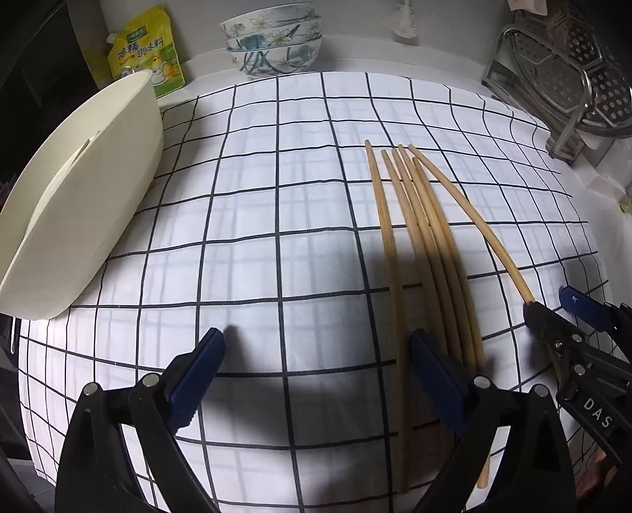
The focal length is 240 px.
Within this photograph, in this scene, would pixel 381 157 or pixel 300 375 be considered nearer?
pixel 300 375

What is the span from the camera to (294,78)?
0.651ft

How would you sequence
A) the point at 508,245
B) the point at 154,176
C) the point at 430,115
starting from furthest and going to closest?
the point at 430,115 > the point at 154,176 > the point at 508,245

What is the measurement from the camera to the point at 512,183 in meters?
0.163

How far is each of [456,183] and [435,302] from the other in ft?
0.342

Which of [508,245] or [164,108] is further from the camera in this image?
[164,108]

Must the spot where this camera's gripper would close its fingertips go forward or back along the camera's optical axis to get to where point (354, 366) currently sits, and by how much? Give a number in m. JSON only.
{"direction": "back", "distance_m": 0.020}

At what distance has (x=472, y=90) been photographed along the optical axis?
0.262 m

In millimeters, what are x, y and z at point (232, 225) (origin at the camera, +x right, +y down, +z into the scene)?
(-52, -25, 145)

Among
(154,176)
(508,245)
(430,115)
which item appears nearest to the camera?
(508,245)

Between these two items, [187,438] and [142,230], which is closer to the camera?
[187,438]

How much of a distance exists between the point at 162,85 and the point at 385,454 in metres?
0.493

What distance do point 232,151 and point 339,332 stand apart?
0.160 metres

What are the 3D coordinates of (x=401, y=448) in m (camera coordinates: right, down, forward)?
(0.043, 0.093, 0.091)

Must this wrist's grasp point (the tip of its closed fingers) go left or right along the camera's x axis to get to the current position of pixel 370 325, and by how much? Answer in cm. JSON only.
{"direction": "right", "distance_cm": 2.8}

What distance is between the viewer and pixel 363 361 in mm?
112

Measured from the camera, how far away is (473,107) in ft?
0.622

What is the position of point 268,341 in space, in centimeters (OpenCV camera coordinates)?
(-2.4, 3.9, 11.6)

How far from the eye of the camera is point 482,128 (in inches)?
7.71

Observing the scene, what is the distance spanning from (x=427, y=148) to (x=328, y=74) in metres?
0.130

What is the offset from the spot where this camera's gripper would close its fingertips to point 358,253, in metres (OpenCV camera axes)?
(0.024, -0.041, 0.006)

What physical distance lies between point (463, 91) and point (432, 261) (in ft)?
0.749

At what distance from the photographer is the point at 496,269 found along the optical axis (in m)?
0.130

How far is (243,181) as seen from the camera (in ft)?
0.527

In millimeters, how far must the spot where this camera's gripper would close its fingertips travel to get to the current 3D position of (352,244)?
52

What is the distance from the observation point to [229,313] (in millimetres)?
123

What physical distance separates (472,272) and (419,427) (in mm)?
97
